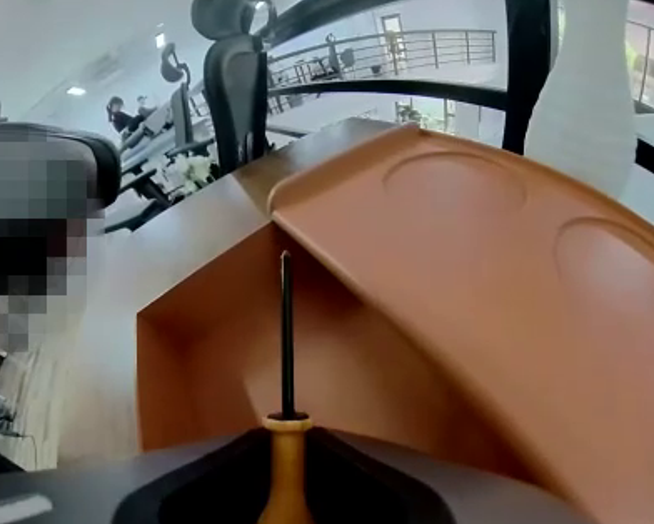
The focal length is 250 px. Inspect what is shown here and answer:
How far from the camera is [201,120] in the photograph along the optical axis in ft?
4.790

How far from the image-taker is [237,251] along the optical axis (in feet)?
0.520

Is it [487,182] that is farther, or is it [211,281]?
[211,281]

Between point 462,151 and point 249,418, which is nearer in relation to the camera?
point 249,418

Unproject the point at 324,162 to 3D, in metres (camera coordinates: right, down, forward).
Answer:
(-0.001, -0.066, 0.168)

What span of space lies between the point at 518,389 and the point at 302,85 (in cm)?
94.1

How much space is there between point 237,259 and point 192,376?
8.8cm

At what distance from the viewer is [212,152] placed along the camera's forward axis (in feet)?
3.347

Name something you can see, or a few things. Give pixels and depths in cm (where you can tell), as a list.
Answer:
- office chair (234, 15)
- white vase (591, 45)
- orange container (314, 349): 14.8 cm
- screwdriver (286, 509)

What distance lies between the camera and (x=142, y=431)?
0.083 metres

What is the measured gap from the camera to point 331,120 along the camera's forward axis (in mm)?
4826

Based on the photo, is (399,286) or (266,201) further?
(266,201)

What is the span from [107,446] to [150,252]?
27.0 cm

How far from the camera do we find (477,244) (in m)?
0.108

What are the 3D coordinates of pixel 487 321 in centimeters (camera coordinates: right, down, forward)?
(5.8, 1.9, 8.3)

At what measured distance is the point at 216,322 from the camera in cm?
17.1

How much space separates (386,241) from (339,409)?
0.090 metres

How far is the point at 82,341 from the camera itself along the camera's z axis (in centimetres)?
22.3
